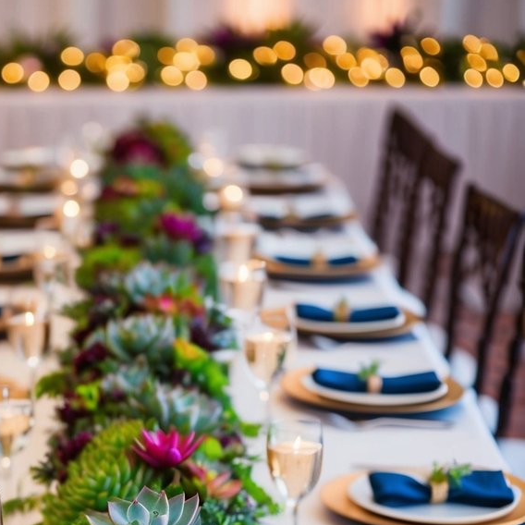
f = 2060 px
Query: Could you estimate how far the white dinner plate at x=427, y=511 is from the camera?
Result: Approx. 9.8ft.
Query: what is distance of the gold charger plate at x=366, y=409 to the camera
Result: Approx. 11.5ft.
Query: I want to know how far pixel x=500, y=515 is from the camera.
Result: Approx. 9.8ft.
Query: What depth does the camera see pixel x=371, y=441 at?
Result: Approx. 11.2ft.
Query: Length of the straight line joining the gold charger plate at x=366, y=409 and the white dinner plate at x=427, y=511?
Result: Approx. 1.8ft.
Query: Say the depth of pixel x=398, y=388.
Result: Approx. 11.7ft.
